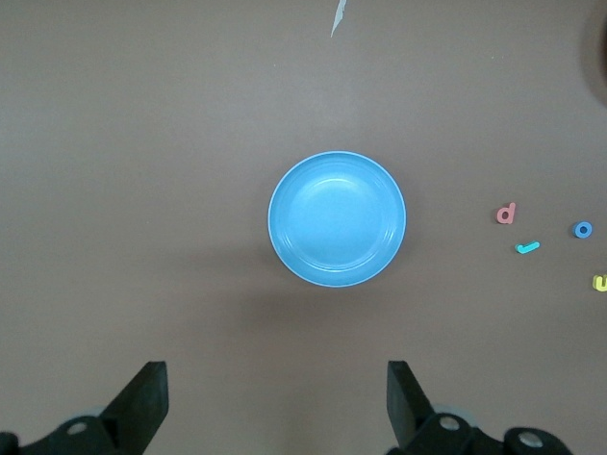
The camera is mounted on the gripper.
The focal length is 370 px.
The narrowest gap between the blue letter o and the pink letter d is 9.4 centimetres.
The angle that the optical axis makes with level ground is 81 deg.
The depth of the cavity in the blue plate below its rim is 1.9 centimetres.
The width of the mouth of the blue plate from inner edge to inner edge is 18.4 centimetres.
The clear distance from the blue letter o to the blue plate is 26.2 centimetres.
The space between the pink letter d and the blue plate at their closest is 14.4 centimetres.
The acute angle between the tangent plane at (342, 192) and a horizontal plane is 1 deg.
